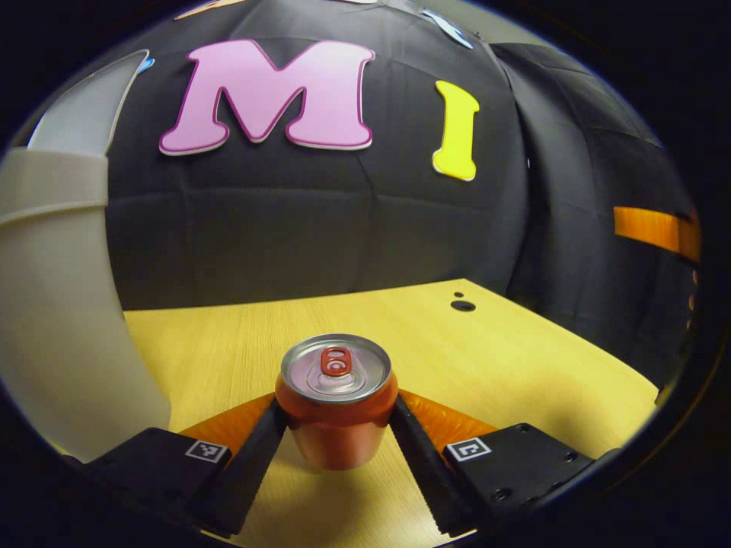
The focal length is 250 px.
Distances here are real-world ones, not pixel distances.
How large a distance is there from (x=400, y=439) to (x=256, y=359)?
27.3cm

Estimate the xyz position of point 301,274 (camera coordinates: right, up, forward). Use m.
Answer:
(-0.127, 0.000, 0.471)

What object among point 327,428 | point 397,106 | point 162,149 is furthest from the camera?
point 397,106

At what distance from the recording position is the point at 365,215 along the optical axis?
0.457 m

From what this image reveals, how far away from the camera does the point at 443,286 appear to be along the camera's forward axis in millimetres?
620

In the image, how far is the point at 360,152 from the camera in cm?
38.6

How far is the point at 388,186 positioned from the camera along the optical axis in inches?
17.47

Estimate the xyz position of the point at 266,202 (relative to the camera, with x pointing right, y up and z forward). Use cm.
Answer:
(-16.3, 13.9, 36.8)

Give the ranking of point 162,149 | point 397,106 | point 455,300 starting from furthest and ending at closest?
point 455,300
point 397,106
point 162,149

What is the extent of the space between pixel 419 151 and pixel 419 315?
376 millimetres

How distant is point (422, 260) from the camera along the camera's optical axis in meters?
0.579

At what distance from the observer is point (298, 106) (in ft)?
0.985

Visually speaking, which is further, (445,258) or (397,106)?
(445,258)

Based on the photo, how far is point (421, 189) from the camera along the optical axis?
18.73 inches

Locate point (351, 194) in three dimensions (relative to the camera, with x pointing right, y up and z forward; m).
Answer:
(-0.023, 0.165, 0.423)

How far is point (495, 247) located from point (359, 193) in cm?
47.4

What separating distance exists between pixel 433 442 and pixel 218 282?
1.489 feet

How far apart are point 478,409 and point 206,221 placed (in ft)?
1.686

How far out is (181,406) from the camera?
0.184 metres

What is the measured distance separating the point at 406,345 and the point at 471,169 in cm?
47.7

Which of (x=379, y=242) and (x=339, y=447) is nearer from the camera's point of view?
(x=339, y=447)

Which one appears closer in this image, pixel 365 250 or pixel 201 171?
pixel 201 171

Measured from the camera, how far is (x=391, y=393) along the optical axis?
10.6cm
